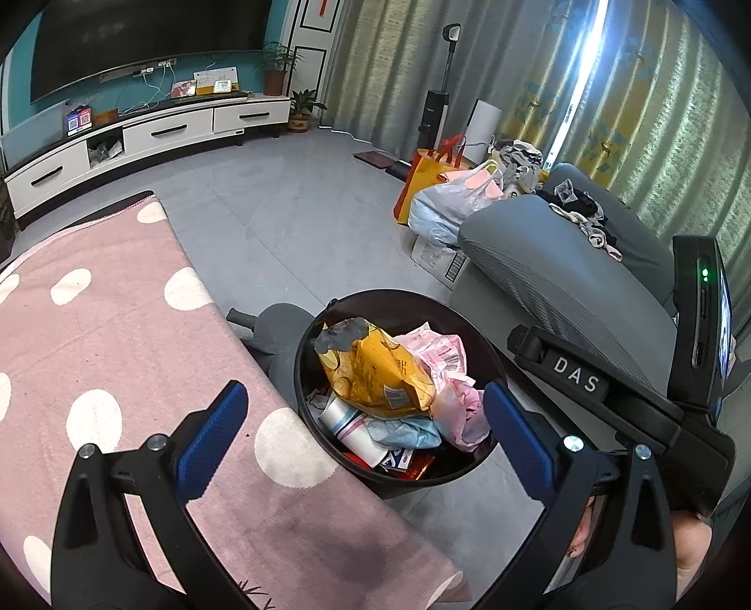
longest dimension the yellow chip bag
Approx. 12.5 centimeters
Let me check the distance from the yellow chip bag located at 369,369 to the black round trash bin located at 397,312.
Approx. 13.5 centimeters
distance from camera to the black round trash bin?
Approx. 36.0 centimeters
